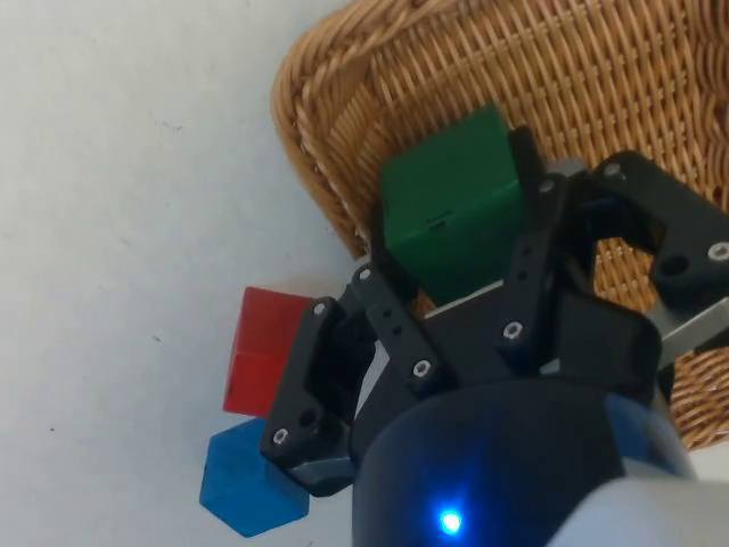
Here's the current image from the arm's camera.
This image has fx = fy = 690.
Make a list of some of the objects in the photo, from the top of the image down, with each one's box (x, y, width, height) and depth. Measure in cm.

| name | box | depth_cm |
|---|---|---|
| brown wicker basket | [272, 0, 457, 448] | 29.5 |
| red block | [223, 287, 89, 131] | 36.5 |
| blue cube | [199, 419, 111, 119] | 41.9 |

